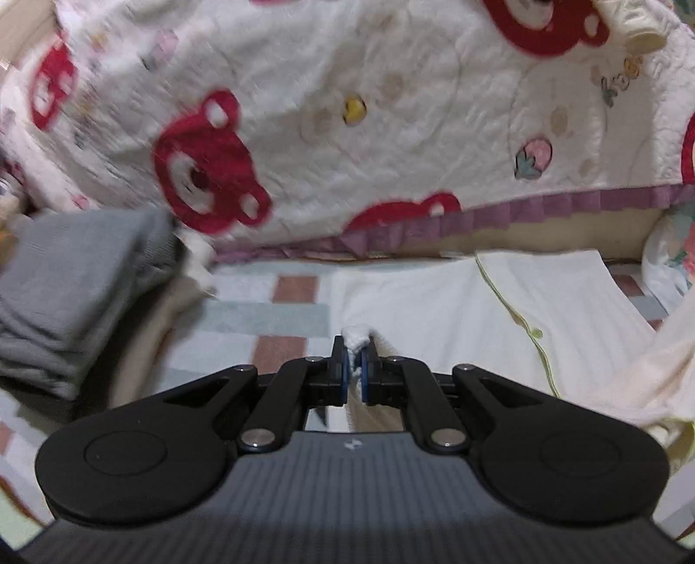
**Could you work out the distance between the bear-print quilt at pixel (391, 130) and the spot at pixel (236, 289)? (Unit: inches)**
13.4 in

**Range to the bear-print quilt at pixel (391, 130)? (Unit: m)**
0.435 m

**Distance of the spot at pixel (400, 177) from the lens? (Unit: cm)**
47.5 cm

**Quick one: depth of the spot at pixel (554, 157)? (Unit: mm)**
424 mm

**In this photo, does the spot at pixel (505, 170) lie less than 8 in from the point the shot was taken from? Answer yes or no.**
no

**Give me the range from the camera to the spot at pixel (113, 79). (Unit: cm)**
38.9 cm

